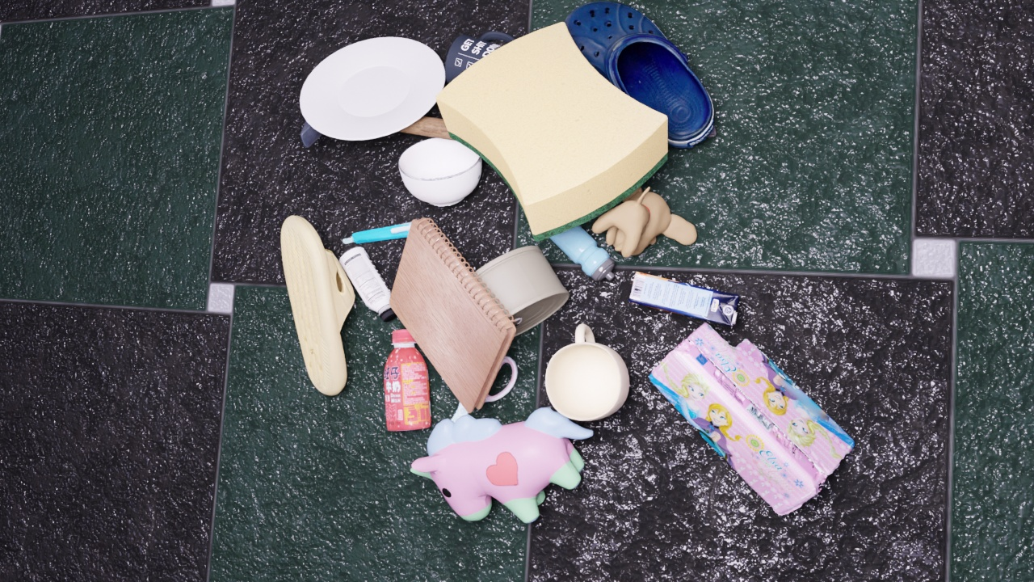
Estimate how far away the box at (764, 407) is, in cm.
91.3
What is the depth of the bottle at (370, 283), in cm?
106.6
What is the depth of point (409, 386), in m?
0.998
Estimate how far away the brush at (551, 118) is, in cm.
91.5
